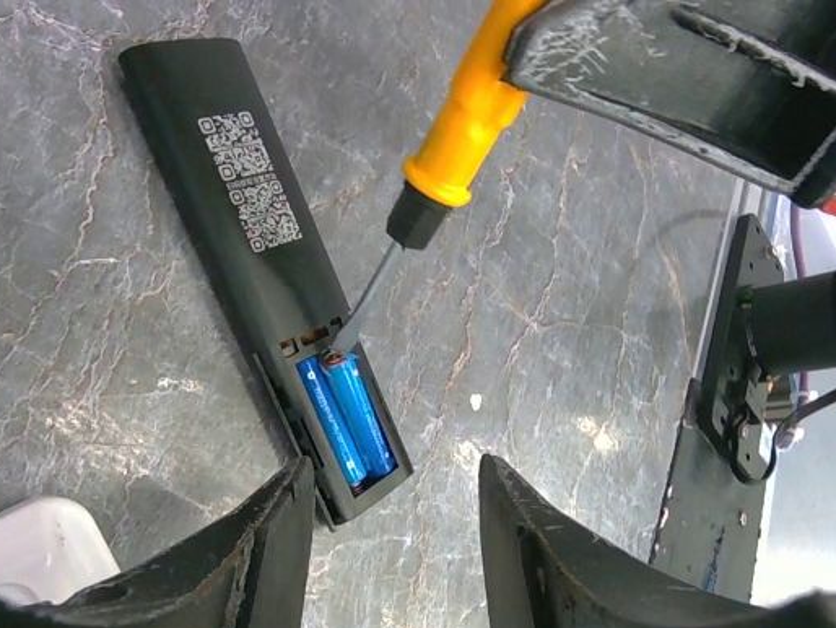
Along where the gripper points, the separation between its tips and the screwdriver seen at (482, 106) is 2.3 inches.
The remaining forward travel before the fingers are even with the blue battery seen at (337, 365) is 2.1 inches.
